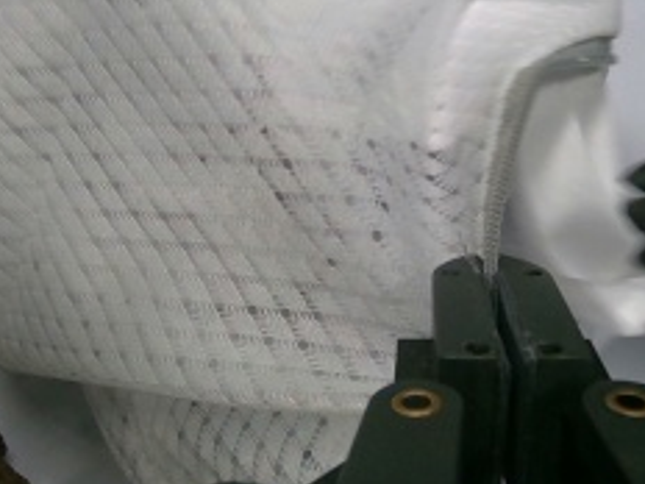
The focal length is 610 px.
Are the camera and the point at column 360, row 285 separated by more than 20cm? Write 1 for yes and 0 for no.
0
